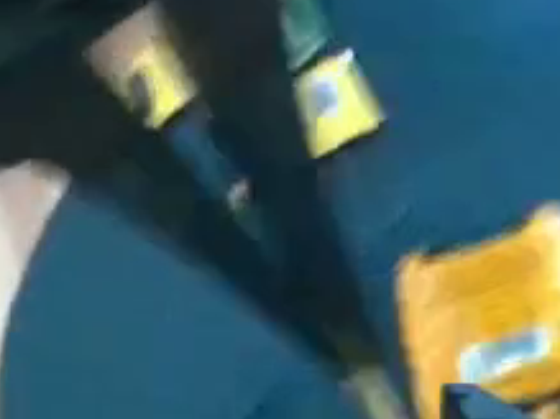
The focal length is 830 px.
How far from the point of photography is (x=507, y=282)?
28.8 cm

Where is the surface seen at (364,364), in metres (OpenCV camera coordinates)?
(0.015, 0.027, 0.144)

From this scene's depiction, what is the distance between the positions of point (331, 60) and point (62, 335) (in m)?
0.186

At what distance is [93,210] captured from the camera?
43.4 centimetres

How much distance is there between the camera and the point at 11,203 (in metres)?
0.477

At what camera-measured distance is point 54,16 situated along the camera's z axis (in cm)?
11.6

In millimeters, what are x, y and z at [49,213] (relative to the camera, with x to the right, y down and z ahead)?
(-123, 3, 452)

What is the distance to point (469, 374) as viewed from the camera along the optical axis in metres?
0.272

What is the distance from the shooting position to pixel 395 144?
0.366 metres

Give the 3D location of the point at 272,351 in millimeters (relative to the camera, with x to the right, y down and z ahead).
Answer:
(-3, 56, 323)

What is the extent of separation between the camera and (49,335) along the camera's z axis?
1.274 feet

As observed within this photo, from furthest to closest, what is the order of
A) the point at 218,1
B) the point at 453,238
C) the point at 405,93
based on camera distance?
the point at 405,93 > the point at 453,238 > the point at 218,1

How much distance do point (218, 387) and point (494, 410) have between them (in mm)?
240

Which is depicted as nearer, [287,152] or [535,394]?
[287,152]

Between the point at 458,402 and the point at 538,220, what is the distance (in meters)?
0.216

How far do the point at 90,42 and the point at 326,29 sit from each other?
339 mm

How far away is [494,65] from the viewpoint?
1.214 feet

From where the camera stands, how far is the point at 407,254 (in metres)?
0.323

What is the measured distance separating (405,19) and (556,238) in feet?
0.553

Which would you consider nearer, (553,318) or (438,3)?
(553,318)

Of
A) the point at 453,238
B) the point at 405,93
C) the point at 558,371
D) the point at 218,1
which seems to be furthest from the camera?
the point at 405,93

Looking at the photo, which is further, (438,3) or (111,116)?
(438,3)

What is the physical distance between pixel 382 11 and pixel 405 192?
0.129 metres
